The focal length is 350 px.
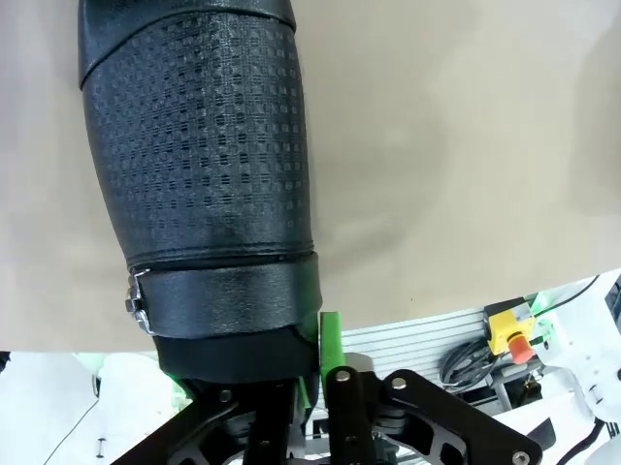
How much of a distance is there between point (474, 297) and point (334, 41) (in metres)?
0.23

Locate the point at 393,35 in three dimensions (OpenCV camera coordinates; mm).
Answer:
(35, -87, 132)

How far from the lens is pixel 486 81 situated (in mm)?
148

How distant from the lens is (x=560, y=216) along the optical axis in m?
0.22

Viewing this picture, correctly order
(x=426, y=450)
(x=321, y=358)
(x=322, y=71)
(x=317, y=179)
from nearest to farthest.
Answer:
(x=426, y=450) → (x=321, y=358) → (x=322, y=71) → (x=317, y=179)

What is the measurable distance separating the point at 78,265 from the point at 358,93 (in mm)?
206

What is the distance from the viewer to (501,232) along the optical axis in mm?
220

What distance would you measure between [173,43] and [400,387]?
0.12m

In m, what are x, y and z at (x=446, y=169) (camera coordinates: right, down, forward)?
(0.074, -0.038, 0.182)

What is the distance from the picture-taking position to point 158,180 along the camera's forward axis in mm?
101

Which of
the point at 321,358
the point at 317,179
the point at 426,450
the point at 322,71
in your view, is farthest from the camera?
the point at 317,179

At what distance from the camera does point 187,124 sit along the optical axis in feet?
0.31

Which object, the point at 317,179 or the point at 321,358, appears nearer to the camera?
the point at 321,358

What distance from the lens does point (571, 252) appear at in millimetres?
248

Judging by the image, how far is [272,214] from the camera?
0.347 ft

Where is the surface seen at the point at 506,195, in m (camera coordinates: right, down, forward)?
(0.123, -0.027, 0.199)

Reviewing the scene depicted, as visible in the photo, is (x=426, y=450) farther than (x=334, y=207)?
No

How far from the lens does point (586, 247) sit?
0.25 metres

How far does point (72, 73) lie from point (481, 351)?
71.0 centimetres

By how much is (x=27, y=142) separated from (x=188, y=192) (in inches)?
5.10

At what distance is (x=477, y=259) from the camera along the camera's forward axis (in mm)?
237

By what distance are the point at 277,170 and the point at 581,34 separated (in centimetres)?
18.1

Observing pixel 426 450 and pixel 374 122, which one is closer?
pixel 426 450
